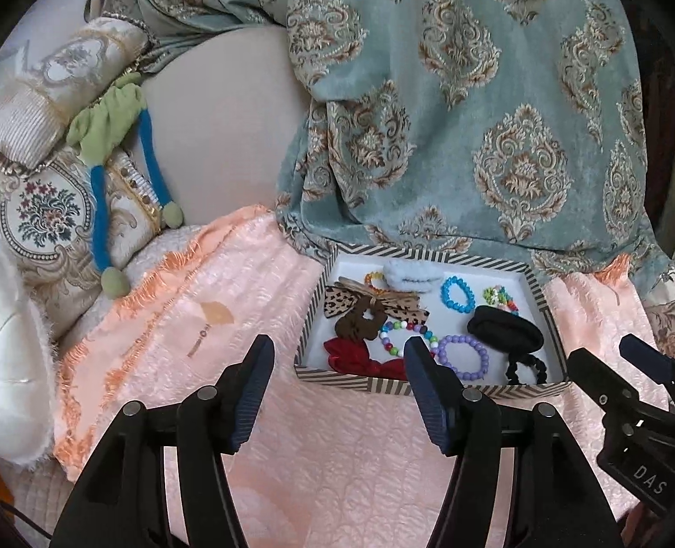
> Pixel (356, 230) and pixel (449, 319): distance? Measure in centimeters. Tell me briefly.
Looks like 23.6 centimetres.
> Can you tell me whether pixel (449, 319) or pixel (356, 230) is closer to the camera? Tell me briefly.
Pixel (449, 319), it seems.
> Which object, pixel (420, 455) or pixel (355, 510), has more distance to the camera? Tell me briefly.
pixel (420, 455)
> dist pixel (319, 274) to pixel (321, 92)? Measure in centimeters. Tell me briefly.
They're about 31.2 centimetres apart.
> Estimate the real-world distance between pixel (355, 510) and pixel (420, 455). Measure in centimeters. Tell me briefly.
Best guess: 8.4 centimetres.
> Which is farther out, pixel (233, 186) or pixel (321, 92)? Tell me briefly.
That would be pixel (233, 186).
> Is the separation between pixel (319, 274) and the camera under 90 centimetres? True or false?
true
